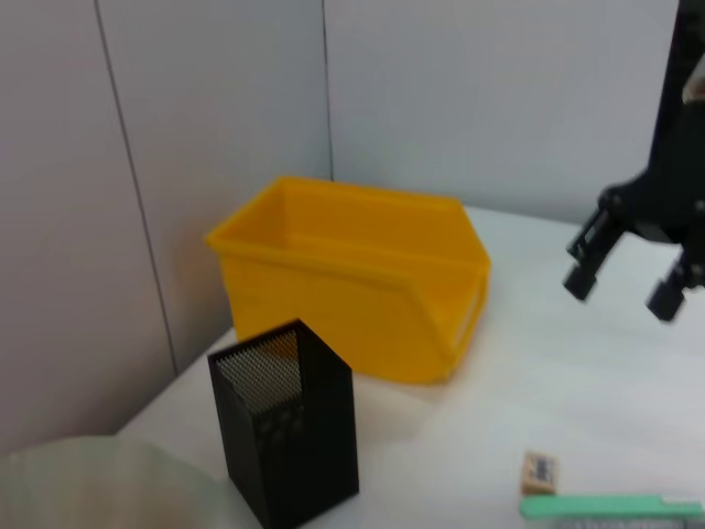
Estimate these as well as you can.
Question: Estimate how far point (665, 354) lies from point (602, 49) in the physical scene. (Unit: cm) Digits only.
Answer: 34.7

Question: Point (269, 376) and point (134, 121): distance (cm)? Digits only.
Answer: 23.1

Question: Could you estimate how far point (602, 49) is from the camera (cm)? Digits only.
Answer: 73.9

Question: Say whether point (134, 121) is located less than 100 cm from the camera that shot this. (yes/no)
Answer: Yes.

